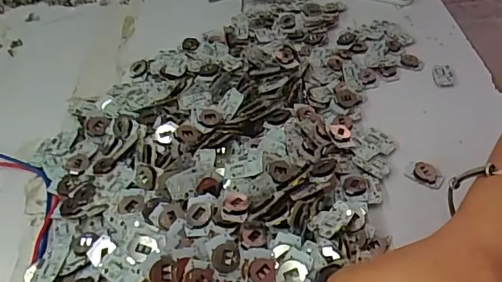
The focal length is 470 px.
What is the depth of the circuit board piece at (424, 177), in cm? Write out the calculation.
Edges: (408, 165), (443, 183)
True size ≈ 3.1 cm
Apparent size = √((443 - 408)² + (183 - 165)²) = 39 px
Distance = focal length × true size / apparent size = 470 × 3.1 / 39 = 37.4 cm
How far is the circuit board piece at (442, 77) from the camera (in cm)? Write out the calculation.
Edges: (432, 75), (454, 75)
True size ≈ 2.2 cm
Apparent size = 454 - 432 = 22 px
Distance = focal length × true size / apparent size = 470 × 2.2 / 22 = 47.0 cm
